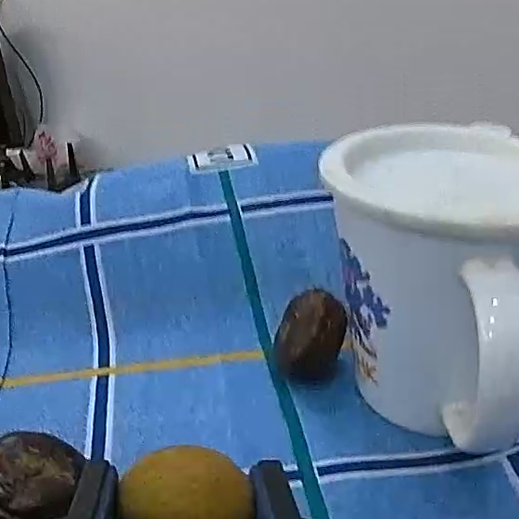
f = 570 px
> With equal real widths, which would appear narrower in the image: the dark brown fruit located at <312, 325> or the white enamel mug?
The dark brown fruit.
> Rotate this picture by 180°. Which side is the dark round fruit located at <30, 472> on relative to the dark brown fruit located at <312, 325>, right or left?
Right.
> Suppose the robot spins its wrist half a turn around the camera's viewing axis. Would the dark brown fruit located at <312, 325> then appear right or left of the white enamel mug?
Right.
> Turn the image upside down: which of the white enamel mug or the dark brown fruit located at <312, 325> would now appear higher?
The dark brown fruit.
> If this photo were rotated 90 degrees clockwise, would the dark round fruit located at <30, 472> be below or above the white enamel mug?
Above.
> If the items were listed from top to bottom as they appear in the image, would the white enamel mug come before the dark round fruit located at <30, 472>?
Yes.
